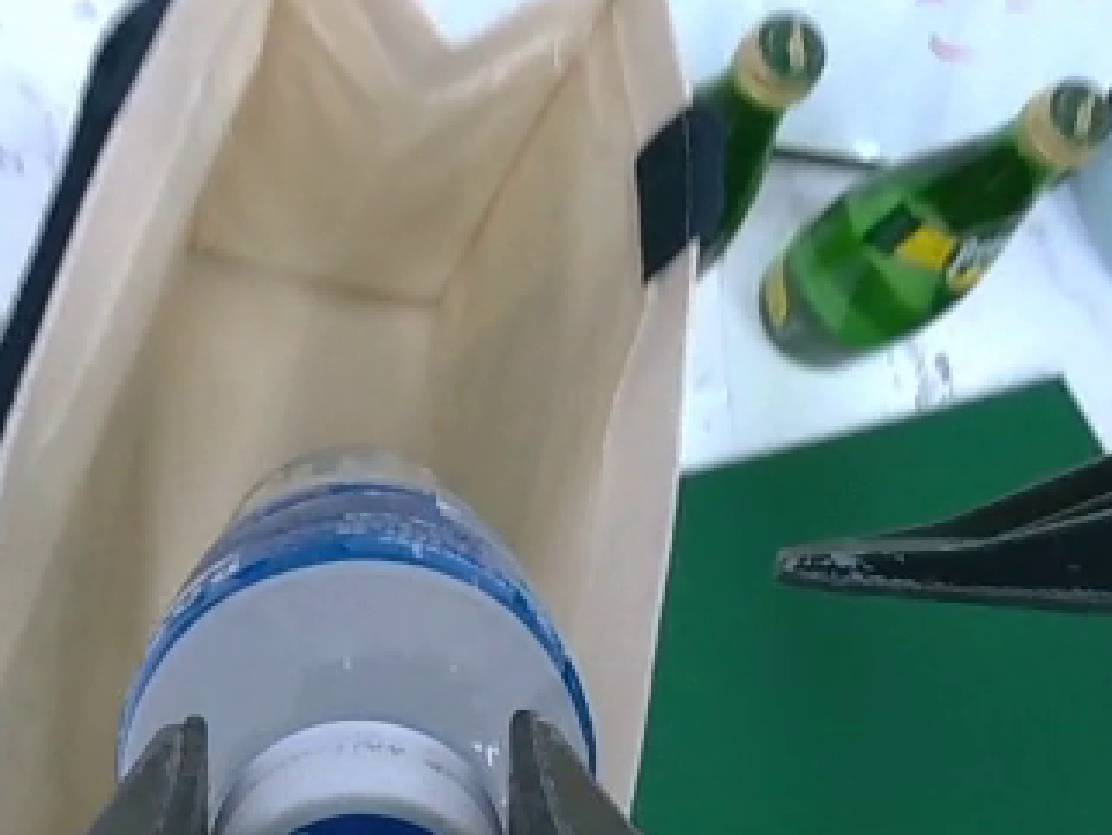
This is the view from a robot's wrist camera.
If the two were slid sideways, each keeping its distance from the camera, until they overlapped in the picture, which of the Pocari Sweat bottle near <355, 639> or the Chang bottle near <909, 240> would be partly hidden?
the Chang bottle

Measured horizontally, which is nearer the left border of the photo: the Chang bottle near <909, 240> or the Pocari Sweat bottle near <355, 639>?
the Pocari Sweat bottle

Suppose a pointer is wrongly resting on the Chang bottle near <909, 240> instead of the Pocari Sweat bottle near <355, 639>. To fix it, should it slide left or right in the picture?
left

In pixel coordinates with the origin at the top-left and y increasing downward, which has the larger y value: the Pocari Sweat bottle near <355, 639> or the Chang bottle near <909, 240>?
the Pocari Sweat bottle

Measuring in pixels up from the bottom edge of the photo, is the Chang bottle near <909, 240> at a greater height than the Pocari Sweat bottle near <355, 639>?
yes

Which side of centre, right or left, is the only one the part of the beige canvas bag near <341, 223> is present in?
left

